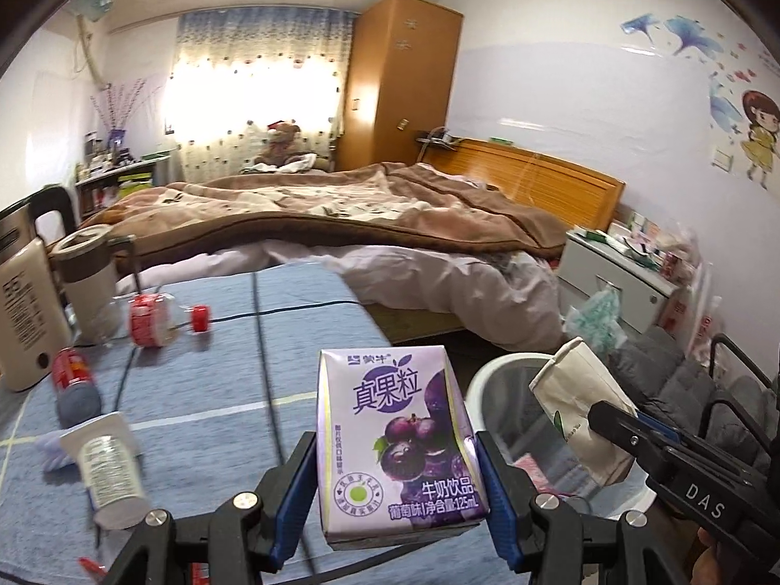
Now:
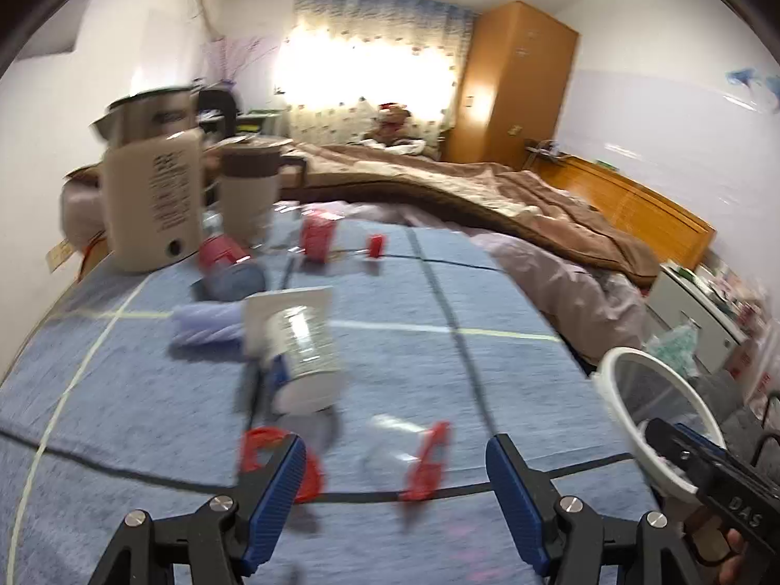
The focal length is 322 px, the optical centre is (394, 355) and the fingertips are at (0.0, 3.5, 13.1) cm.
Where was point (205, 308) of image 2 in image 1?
[53, 437]
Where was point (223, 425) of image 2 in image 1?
[82, 542]
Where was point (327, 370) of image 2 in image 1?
[115, 500]
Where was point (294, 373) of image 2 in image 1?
[96, 506]
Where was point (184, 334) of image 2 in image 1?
[48, 461]
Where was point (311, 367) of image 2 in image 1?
[105, 498]
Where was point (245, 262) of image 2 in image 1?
[76, 383]
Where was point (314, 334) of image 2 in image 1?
[106, 465]
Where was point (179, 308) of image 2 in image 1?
[37, 440]
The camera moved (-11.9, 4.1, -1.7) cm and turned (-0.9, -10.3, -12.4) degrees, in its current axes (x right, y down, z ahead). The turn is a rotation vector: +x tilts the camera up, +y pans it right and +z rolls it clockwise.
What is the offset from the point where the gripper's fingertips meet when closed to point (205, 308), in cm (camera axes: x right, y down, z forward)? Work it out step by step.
In image 1: (53, 437)
Lens distortion: too large to triangulate
Estimated depth ≈ 20.6 cm
Right of the camera ≈ -13.9 cm
Down from the camera ≈ -3.5 cm
From the fingertips = (right, down, depth) − fingertips = (-13.9, -3.5, 20.6) − (0.0, 3.5, 13.1) = (-13.9, -7.0, 7.5) cm
Between the fingers? no
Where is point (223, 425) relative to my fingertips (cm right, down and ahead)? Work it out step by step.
In image 1: (82, 542)
Lens distortion: too large to triangulate
Estimated depth ≈ 17.3 cm
Right of the camera ≈ -10.4 cm
Down from the camera ≈ 4.3 cm
From the fingertips = (right, down, depth) − fingertips = (-10.4, 4.3, 17.3) − (0.0, 3.5, 13.1) = (-10.4, 0.8, 4.2) cm
Between the fingers? no
